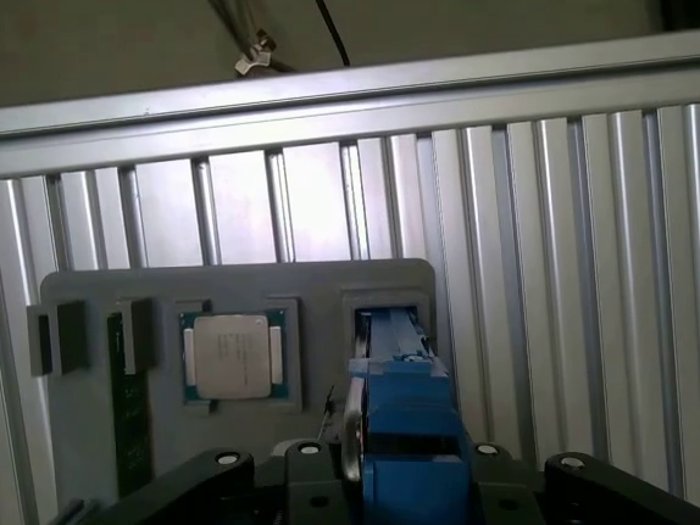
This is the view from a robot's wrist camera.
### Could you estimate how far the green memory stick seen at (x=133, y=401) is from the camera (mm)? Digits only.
237

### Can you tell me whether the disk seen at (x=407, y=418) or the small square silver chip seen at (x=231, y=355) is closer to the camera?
disk

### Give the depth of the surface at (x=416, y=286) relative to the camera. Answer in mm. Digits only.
242

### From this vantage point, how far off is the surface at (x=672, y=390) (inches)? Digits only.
10.0

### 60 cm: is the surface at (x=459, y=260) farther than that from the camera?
nope

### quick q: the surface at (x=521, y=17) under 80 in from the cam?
yep

